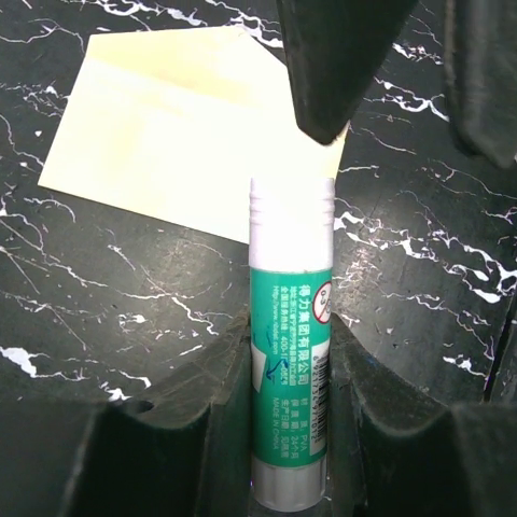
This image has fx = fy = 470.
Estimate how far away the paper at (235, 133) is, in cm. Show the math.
Real size ≈ 22.1 cm
Endpoints: (73, 88), (338, 162)
Apparent size = sqrt((338 - 73)^2 + (162 - 88)^2) = 275 px
Distance = focal length * real size / apparent size = 470 * 22.1 / 275 = 37.8 cm
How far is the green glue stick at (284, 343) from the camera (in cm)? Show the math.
Real size ≈ 1.8 cm
Endpoints: (251, 343), (328, 345)
Apparent size = sqrt((328 - 251)^2 + (345 - 343)^2) = 77 px
Distance = focal length * real size / apparent size = 470 * 1.8 / 77 = 11.0 cm
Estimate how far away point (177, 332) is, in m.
0.351
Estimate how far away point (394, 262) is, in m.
0.395
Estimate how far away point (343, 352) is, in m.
0.105
